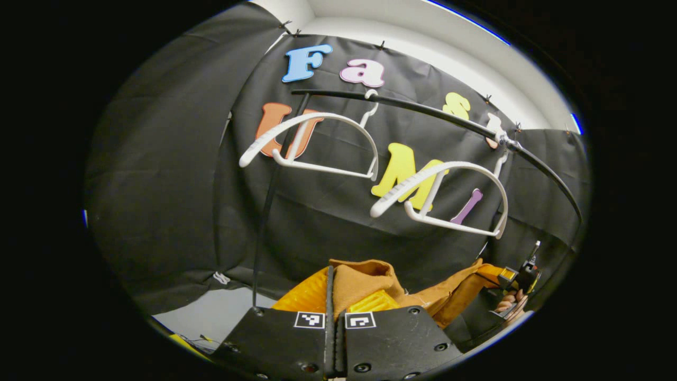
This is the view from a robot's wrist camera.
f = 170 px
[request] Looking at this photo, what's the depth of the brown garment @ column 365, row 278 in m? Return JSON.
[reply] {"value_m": 0.107}
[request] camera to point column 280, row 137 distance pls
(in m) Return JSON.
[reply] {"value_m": 0.646}
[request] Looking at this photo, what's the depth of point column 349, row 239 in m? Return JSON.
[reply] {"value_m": 0.740}
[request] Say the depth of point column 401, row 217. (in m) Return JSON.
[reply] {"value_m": 0.698}
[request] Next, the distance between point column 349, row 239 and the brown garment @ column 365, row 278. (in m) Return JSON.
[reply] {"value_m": 0.656}
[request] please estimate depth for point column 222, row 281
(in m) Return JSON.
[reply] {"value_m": 0.739}
